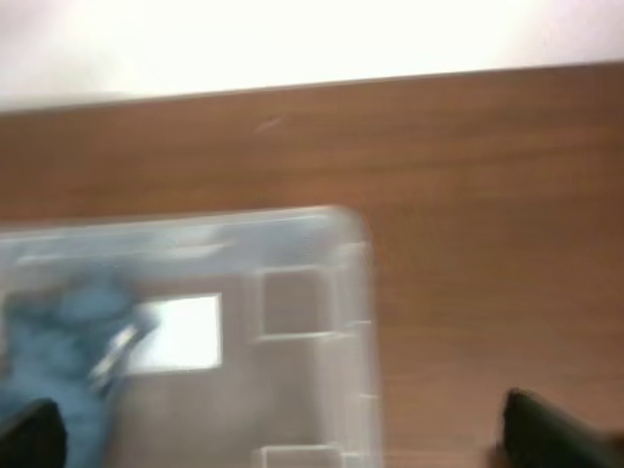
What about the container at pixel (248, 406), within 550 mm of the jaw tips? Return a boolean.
true
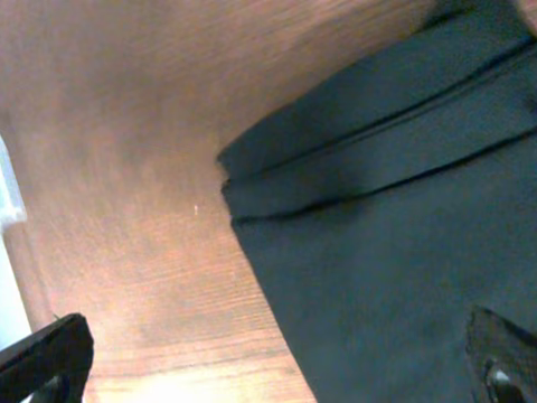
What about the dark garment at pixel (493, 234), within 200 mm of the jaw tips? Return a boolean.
true
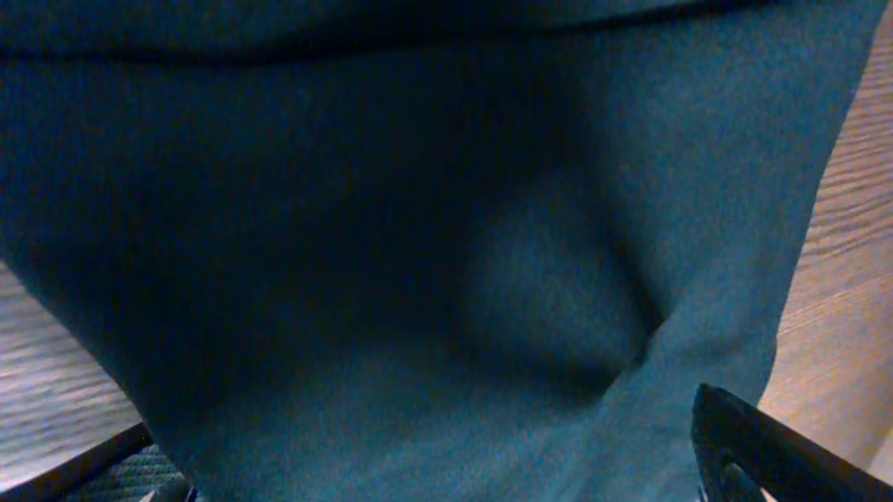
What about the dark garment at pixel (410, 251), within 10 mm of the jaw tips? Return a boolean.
false
